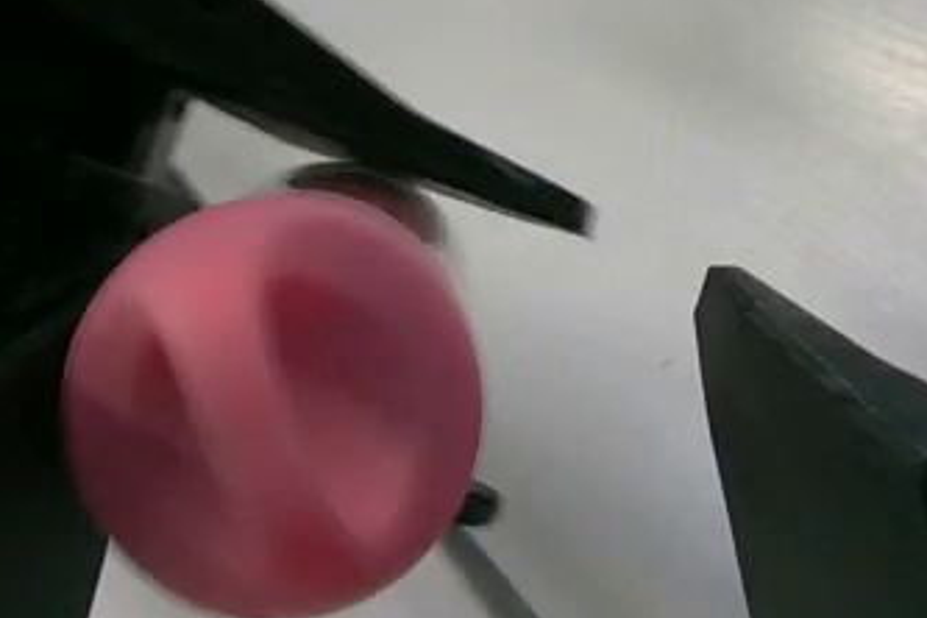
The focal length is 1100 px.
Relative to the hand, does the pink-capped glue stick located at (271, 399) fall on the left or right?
Left.
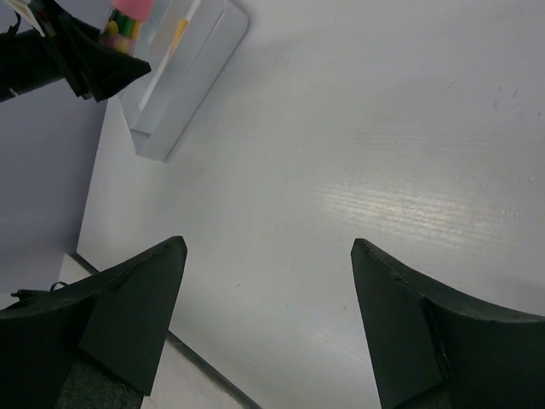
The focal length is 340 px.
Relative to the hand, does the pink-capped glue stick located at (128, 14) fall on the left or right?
Left.
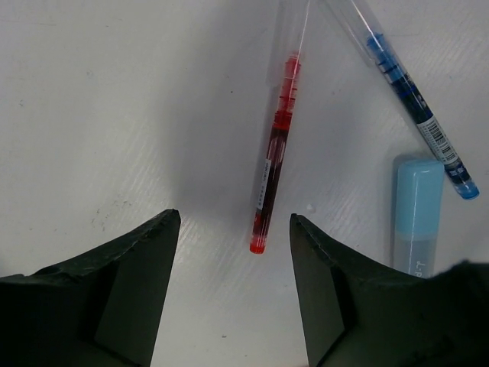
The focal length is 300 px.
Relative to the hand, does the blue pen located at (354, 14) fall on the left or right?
Right.
